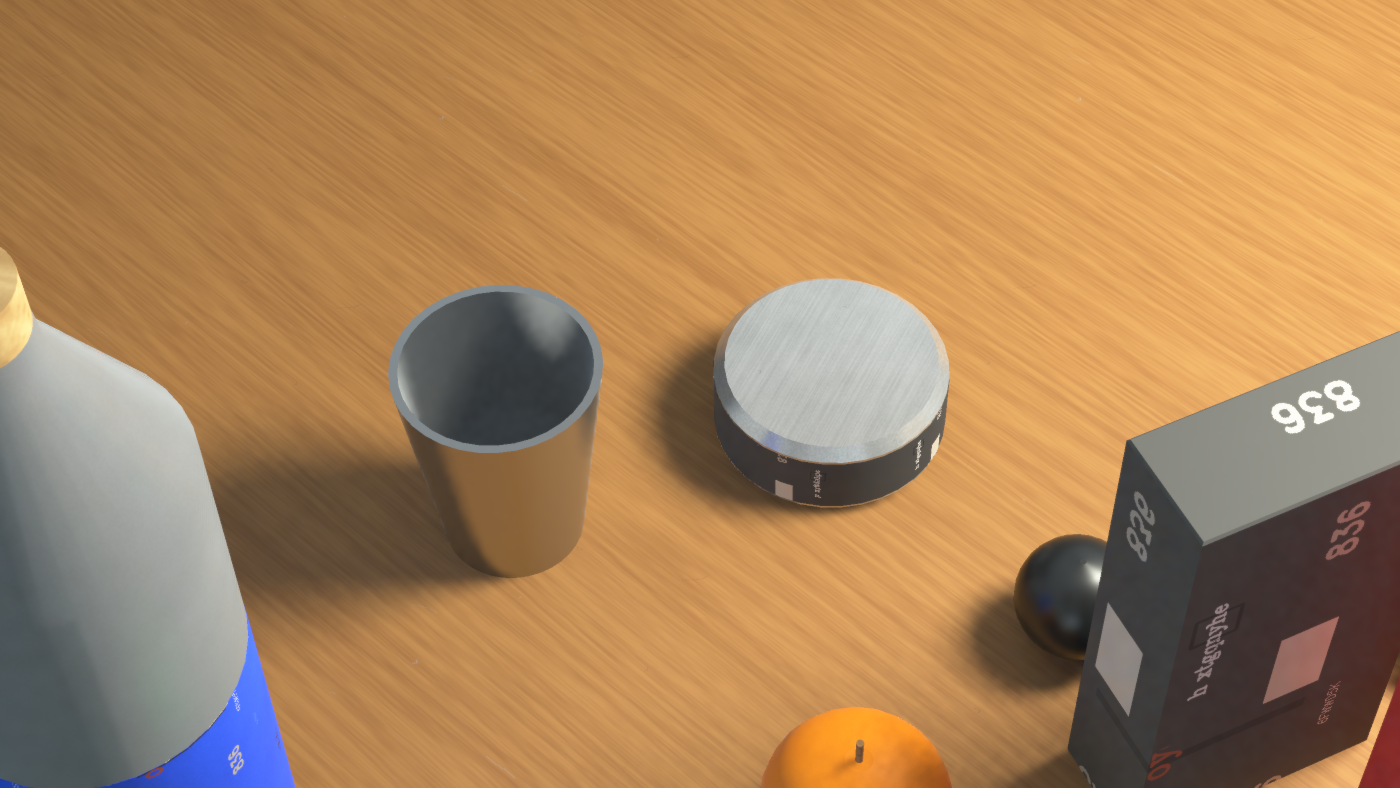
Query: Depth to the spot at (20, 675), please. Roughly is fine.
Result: 64 centimetres
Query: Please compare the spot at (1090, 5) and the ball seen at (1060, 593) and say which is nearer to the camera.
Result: the ball seen at (1060, 593)
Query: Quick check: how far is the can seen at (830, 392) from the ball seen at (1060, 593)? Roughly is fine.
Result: 12 centimetres
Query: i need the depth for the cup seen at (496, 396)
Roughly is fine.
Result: 92 centimetres
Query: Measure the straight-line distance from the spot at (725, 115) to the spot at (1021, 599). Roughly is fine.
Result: 27 centimetres
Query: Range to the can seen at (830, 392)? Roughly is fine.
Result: 92 centimetres
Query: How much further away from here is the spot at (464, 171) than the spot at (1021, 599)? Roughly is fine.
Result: 16 centimetres
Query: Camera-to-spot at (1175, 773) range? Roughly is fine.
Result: 82 centimetres
